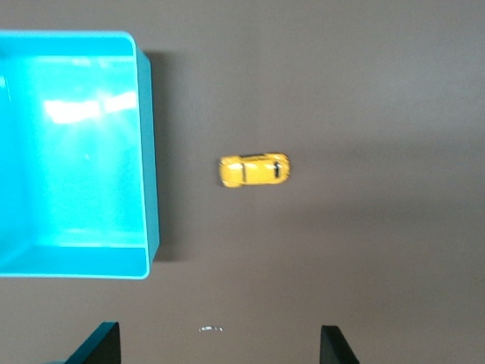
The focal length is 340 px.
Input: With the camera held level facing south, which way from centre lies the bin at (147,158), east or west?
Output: East.
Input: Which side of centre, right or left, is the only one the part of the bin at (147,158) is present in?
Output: Left.
